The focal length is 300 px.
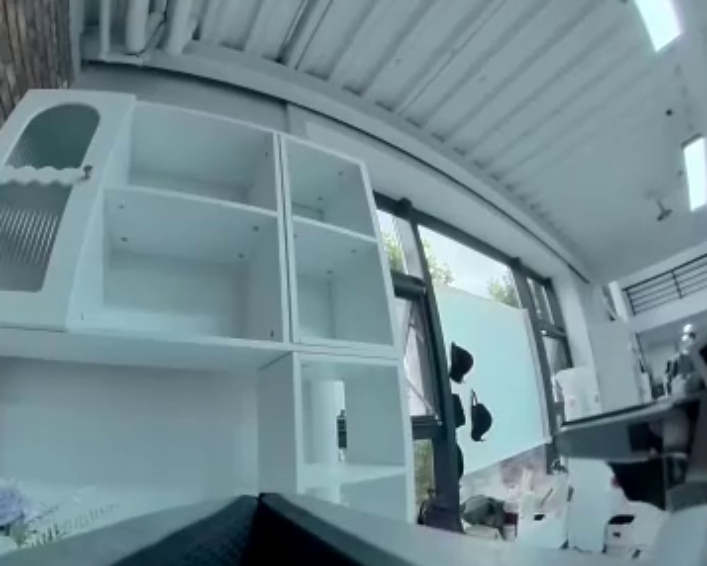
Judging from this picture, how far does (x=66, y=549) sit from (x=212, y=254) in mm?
793

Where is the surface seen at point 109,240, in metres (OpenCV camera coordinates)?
(-0.570, -0.134, 0.577)

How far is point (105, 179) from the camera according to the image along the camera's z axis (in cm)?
47.5

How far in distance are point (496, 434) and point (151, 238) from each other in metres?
2.356

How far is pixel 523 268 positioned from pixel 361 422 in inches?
130.68

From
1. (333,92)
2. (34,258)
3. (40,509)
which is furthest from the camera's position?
(333,92)

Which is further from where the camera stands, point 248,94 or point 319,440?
point 248,94

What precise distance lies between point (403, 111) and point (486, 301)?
1.544 meters

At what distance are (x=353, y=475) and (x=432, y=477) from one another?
127.5 centimetres

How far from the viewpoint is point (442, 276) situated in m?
2.297

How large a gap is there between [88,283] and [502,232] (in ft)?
10.114

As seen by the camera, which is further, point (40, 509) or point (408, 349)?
point (408, 349)

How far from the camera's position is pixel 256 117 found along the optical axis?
4.527 feet

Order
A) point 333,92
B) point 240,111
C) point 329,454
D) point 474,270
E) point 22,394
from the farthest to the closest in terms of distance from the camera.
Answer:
point 474,270 → point 333,92 → point 240,111 → point 329,454 → point 22,394

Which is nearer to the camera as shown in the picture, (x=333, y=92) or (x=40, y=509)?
(x=40, y=509)

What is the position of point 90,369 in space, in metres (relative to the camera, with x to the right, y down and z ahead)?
(-0.623, 0.185, 0.512)

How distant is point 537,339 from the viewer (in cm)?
293.5

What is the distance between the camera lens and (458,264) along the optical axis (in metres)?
2.531

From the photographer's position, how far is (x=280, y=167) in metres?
0.762

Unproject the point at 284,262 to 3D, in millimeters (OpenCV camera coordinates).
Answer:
(-144, -47, 631)

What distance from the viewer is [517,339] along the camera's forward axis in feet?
8.808

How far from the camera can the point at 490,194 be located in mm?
2516

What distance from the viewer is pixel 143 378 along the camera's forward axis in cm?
58.6
